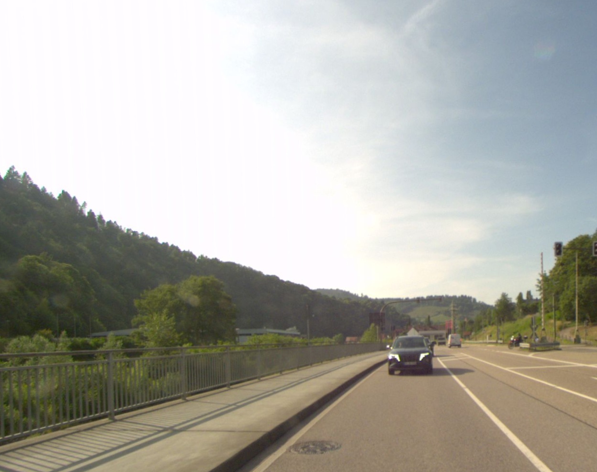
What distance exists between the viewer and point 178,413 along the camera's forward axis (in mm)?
9176

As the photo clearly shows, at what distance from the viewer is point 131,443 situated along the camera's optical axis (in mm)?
6834

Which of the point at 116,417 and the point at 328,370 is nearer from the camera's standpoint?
the point at 116,417

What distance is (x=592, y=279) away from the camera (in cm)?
6381

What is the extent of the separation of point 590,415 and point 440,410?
317 cm

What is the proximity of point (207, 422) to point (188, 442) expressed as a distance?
1.46 m

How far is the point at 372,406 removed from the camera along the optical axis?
32.4 ft

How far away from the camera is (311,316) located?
22.9 metres

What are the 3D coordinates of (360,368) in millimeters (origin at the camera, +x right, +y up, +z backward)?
(2852, -6150, -20026)

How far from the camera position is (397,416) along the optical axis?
27.9 feet

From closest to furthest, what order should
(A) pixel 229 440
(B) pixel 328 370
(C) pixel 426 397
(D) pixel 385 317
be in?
(A) pixel 229 440 → (C) pixel 426 397 → (B) pixel 328 370 → (D) pixel 385 317

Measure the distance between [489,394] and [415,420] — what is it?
399 cm

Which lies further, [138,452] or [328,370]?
[328,370]

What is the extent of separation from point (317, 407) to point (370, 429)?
220cm

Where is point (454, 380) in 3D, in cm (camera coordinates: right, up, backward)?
(581, -528, -1512)

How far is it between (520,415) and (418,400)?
340 centimetres

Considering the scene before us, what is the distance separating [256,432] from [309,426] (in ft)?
4.67

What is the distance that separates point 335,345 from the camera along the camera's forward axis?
2710cm

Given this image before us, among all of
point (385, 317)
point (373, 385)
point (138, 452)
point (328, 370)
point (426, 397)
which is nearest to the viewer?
point (138, 452)

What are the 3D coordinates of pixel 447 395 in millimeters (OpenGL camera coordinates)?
(4172, -4405, -11341)

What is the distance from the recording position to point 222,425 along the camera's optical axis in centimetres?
776

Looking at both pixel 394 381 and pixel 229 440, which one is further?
pixel 394 381

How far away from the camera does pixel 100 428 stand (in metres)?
7.94
